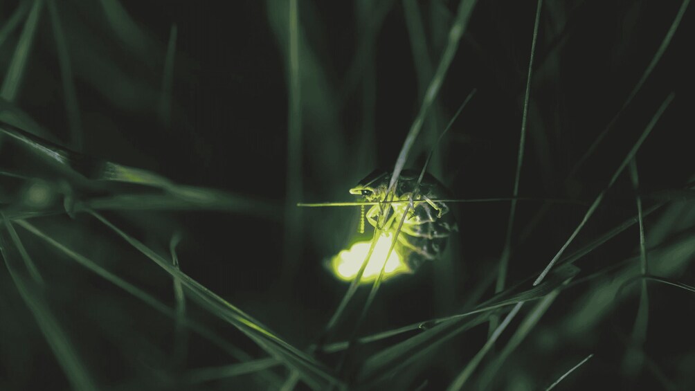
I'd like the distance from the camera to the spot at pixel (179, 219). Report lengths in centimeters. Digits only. 6.0
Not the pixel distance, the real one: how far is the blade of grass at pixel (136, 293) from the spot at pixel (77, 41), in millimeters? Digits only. 30
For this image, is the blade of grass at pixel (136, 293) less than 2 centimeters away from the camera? No.
